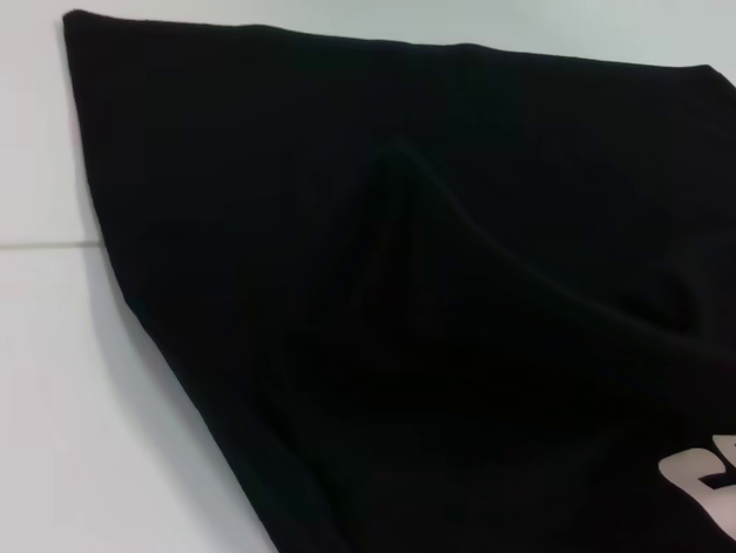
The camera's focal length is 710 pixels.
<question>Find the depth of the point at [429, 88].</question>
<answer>About 454 millimeters.</answer>
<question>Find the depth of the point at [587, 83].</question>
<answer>About 509 millimeters.</answer>
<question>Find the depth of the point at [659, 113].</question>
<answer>About 504 millimeters.</answer>
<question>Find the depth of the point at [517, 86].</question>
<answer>About 482 millimeters.</answer>
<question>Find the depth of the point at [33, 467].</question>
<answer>About 213 millimeters.</answer>
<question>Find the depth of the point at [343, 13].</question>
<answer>About 505 millimeters.</answer>
